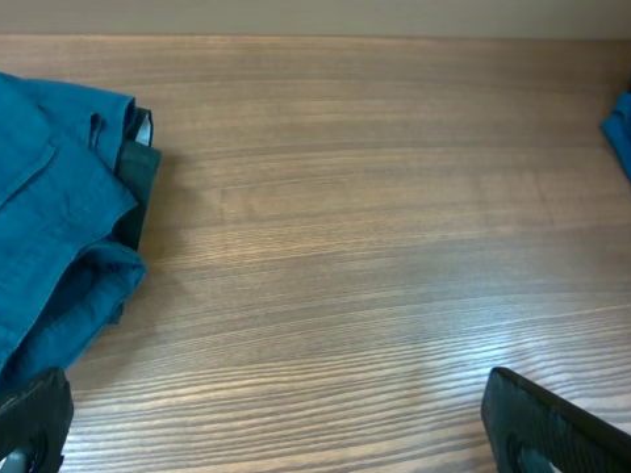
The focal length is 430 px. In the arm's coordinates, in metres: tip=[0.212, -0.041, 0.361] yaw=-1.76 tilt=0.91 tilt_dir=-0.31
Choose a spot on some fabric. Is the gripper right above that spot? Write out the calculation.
Fabric: at (0, 273)
Going straight down, the gripper lands at: (222, 428)
Error right in the image ≈ -0.190 m
Error up in the image ≈ 0.108 m
Image right, in the arm's axes = (cos(yaw), sin(yaw)) = (cos(-1.76), sin(-1.76)) = (-0.188, -0.982)
Image up, in the arm's axes = (-sin(yaw), cos(yaw)) = (0.982, -0.188)
Move = error right * image right + error up * image up = -0.190 * (-0.188, -0.982) + 0.108 * (0.982, -0.188) = (0.142, 0.166) m
Goal = tip + move = (0.212, -0.041) + (0.142, 0.166) = (0.354, 0.125) m
Distance to move = sqrt(0.142^2 + 0.166^2) = 0.218 m
Lined up (within 0.02 m)? 0.218 >= 0.02, so no
